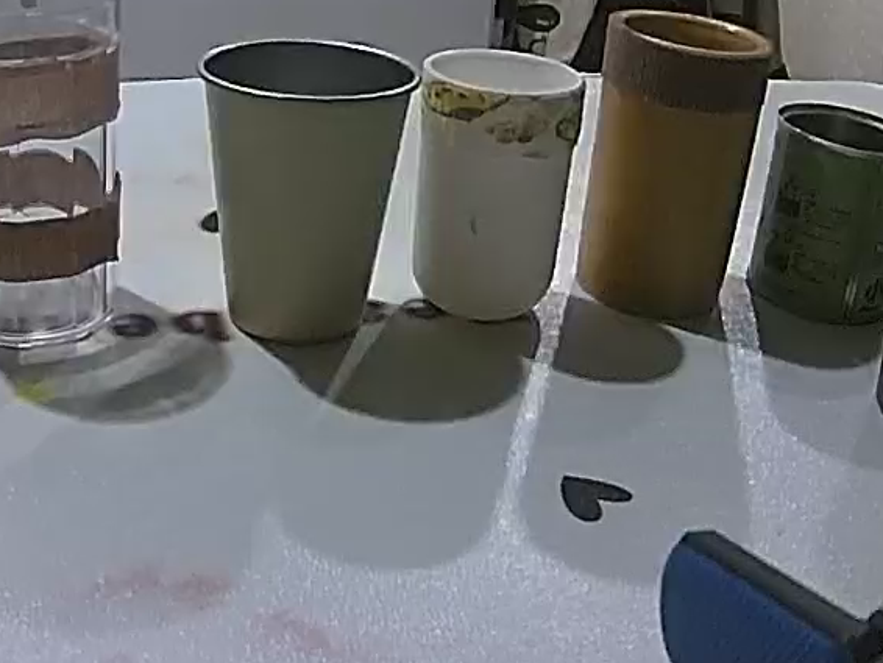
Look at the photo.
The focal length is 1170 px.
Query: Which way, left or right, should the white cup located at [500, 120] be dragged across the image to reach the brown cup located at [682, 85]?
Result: Right
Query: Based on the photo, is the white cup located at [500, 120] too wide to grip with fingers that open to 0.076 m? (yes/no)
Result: No
